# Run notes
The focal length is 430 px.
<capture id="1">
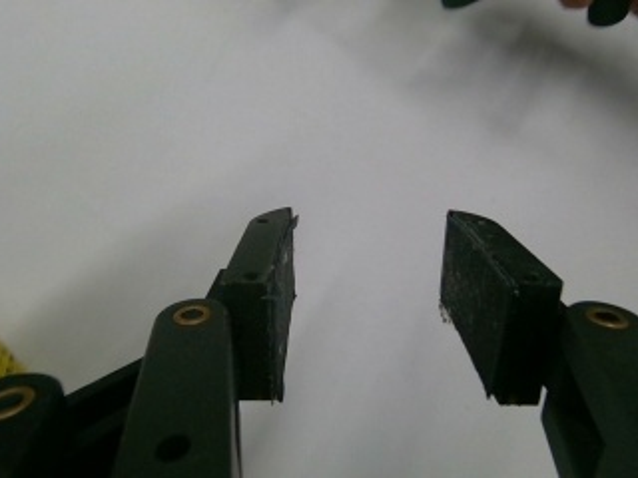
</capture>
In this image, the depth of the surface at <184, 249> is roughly 0.180 metres.
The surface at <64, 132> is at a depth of 0.191 metres.
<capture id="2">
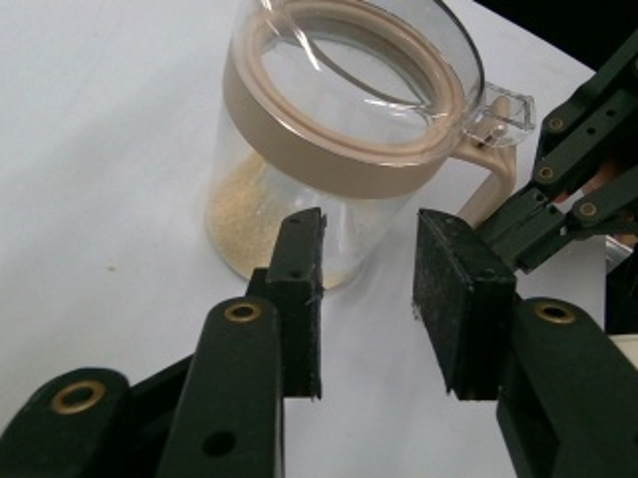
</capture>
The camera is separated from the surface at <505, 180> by 0.150 metres.
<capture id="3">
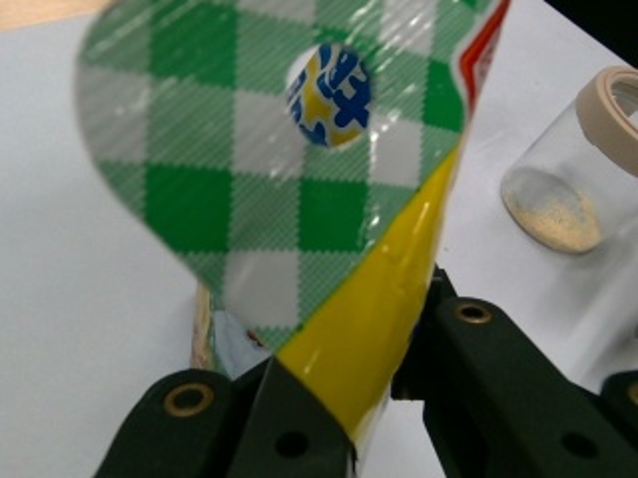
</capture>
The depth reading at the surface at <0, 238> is 0.202 metres.
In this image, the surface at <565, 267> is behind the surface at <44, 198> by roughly 0.066 metres.
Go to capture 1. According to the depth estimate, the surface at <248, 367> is 0.079 metres from the camera.
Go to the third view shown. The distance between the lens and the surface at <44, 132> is 0.238 metres.
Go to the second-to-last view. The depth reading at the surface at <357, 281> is 0.207 metres.
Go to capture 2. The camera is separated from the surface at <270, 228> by 0.157 metres.
